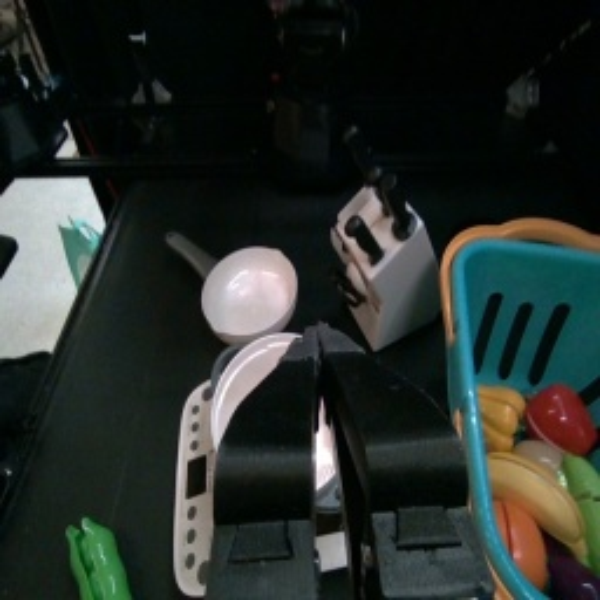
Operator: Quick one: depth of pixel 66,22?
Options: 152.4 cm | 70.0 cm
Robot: 70.0 cm
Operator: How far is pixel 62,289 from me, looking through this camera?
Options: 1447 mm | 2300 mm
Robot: 1447 mm
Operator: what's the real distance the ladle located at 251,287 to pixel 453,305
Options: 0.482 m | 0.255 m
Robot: 0.255 m
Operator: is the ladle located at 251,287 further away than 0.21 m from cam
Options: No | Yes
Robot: Yes
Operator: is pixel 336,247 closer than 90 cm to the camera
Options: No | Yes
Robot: Yes
